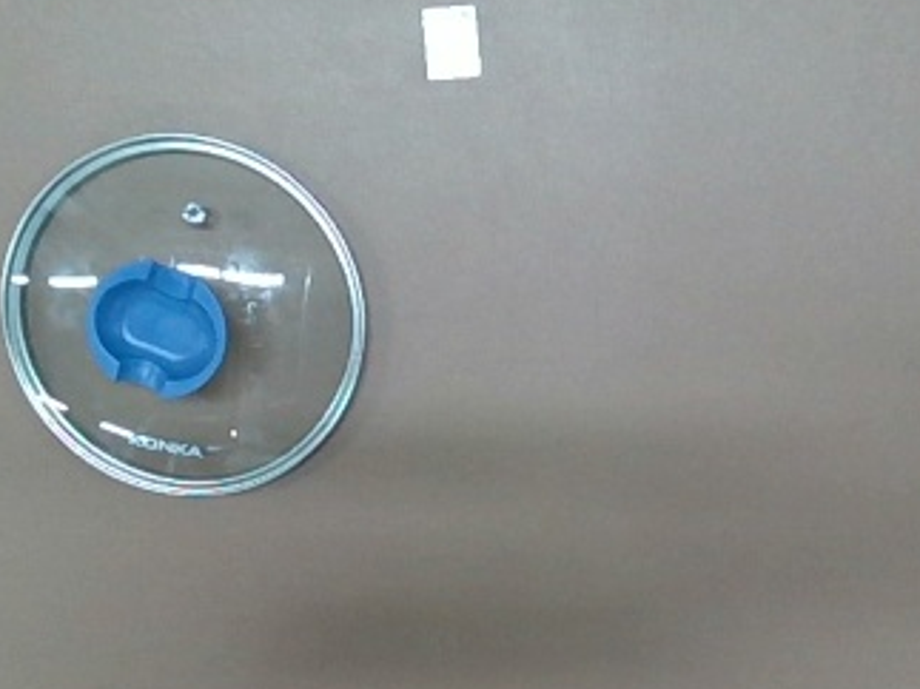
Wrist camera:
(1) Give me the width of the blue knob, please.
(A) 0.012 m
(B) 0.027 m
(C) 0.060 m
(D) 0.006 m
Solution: C
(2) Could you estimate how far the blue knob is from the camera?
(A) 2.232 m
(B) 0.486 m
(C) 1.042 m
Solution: B
